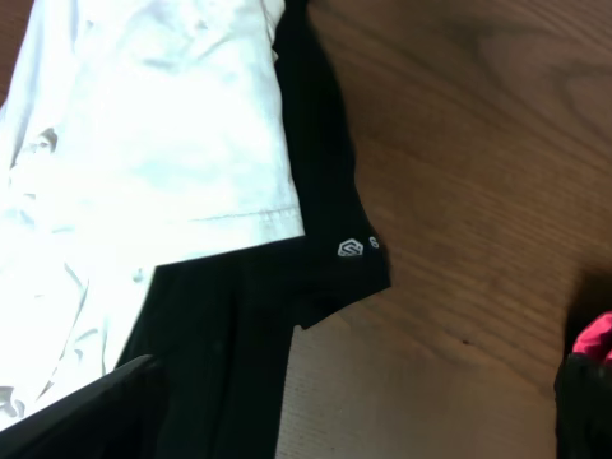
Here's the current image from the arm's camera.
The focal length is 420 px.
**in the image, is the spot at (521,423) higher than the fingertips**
no

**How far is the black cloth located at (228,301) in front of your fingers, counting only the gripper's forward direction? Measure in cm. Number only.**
16.3

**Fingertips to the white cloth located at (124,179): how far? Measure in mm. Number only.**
246

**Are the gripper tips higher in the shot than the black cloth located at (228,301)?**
no

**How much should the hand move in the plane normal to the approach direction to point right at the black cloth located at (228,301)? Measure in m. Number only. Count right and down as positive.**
-0.093, 0.097

